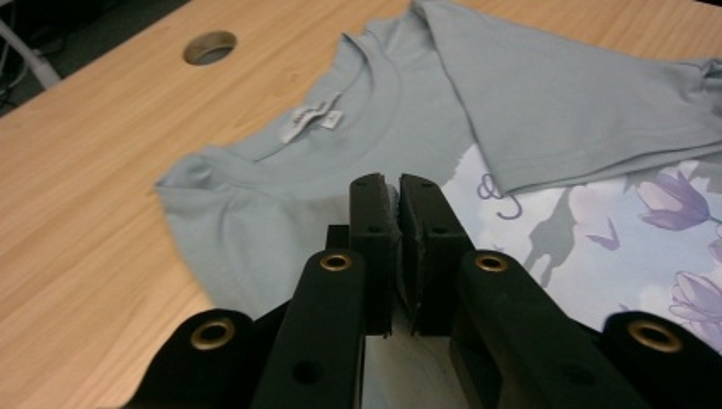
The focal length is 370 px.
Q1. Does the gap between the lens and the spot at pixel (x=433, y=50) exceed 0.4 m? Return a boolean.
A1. false

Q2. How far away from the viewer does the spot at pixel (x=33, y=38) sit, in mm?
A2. 1645

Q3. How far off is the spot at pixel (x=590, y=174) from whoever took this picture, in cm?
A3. 20.9

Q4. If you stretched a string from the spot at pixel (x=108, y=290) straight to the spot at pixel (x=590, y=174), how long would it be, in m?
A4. 0.283

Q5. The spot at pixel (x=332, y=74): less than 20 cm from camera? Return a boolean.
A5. false

